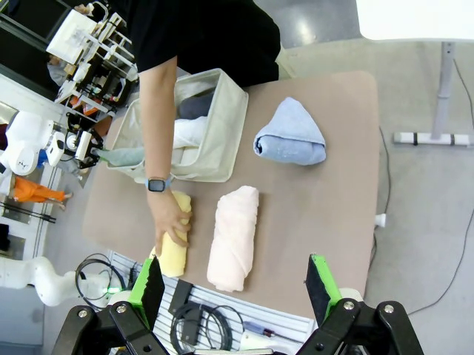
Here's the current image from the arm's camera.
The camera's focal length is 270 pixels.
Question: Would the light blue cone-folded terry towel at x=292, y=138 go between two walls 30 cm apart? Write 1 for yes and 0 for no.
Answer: 1

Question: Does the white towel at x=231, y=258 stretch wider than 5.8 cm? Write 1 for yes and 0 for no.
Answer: 1

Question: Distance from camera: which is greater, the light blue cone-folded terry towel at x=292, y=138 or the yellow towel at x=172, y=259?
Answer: the yellow towel

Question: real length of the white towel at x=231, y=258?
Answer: 24 cm

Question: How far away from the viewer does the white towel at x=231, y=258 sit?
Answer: 57 cm

